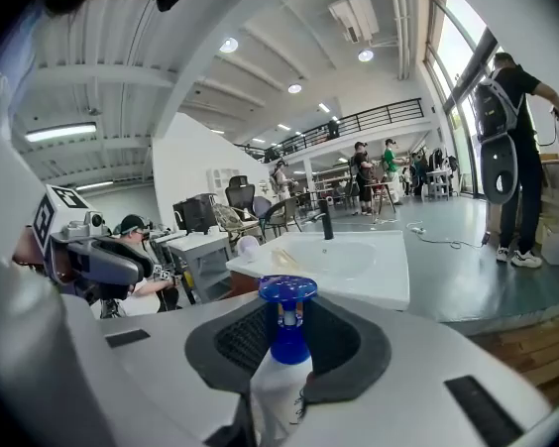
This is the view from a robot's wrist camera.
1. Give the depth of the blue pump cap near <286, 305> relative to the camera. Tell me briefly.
From the lens, the blue pump cap near <286, 305> is about 9.5 cm away.
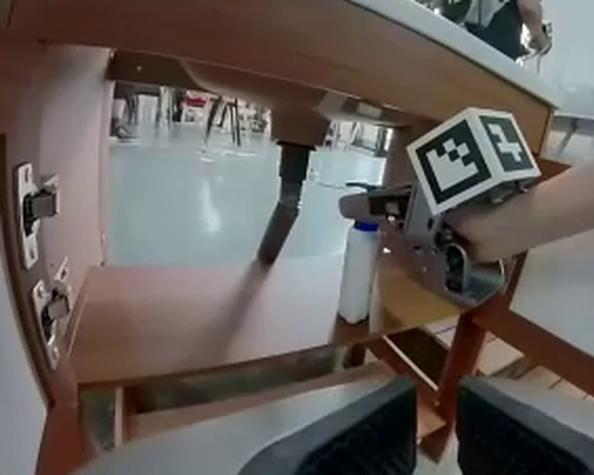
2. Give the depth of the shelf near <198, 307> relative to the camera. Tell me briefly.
From the lens, the shelf near <198, 307> is about 39.6 cm away.
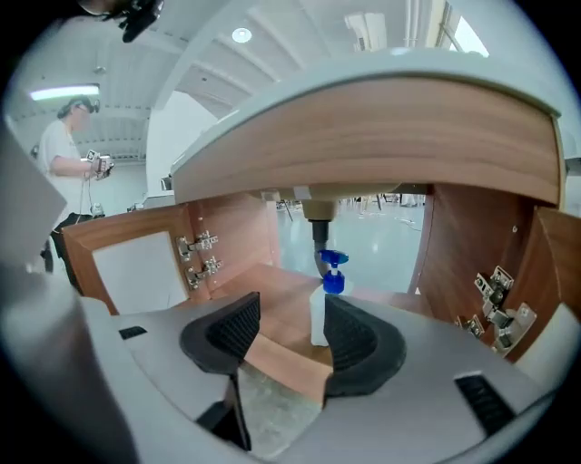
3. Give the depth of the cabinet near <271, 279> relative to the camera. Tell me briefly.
From the lens, the cabinet near <271, 279> is about 40.3 cm away.
